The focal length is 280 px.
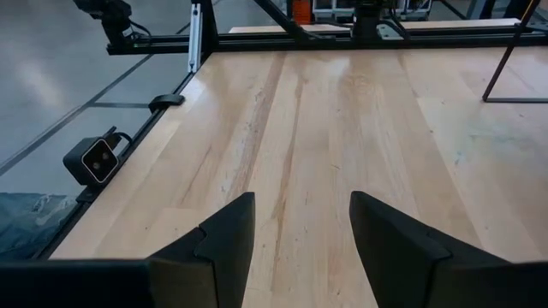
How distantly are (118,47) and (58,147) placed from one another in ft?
5.05

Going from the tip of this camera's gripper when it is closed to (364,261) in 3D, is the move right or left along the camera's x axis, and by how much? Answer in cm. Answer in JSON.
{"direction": "right", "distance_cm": 1.9}

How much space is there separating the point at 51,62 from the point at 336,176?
386.6 cm

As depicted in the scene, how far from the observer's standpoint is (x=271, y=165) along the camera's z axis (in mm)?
358

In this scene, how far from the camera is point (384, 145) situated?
37.1 centimetres

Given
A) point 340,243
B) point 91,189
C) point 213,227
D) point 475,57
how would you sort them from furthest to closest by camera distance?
point 475,57
point 91,189
point 340,243
point 213,227

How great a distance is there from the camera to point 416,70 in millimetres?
527

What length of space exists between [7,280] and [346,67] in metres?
0.59

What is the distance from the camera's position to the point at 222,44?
2.172 ft

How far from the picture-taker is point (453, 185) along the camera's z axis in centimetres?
31.1

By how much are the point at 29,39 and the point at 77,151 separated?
15.574ft

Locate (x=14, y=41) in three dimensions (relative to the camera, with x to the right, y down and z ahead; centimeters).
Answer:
(-340.9, -149.6, 359.1)

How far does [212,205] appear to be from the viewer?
0.32 m

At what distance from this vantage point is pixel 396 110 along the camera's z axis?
0.43 metres

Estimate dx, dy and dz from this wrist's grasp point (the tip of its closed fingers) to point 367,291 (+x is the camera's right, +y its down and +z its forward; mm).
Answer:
(67, 96, 123)

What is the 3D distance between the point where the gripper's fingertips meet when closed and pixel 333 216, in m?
0.19

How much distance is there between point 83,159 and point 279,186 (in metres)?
0.23

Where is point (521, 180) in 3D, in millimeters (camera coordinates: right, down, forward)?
(278, 27, 309)

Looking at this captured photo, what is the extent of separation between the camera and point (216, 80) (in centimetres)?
55.6

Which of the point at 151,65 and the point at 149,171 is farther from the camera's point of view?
the point at 151,65

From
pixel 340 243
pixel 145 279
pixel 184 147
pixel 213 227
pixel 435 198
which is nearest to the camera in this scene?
pixel 145 279

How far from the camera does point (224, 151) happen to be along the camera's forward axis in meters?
0.39

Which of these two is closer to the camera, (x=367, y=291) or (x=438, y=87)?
(x=367, y=291)

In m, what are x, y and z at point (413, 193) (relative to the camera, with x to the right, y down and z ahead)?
(0.153, 0.042, 0.307)

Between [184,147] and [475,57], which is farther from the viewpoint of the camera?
[475,57]

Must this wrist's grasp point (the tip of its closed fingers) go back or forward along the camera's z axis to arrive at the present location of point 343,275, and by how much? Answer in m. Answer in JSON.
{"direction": "forward", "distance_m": 0.135}

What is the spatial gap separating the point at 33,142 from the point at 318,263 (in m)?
2.35
